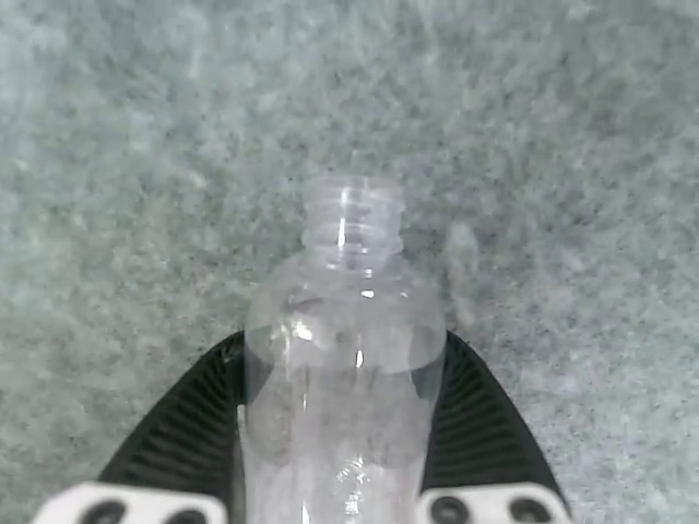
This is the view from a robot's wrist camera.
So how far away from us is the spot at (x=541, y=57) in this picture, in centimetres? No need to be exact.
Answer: 10 cm.
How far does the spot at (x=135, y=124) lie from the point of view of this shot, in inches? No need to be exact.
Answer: 4 in.
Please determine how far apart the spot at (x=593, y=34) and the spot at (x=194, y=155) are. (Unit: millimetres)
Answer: 88 mm.
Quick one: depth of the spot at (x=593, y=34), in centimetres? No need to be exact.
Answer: 10 cm.
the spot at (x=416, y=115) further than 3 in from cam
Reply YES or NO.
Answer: YES.
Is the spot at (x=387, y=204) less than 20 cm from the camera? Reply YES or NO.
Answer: YES.
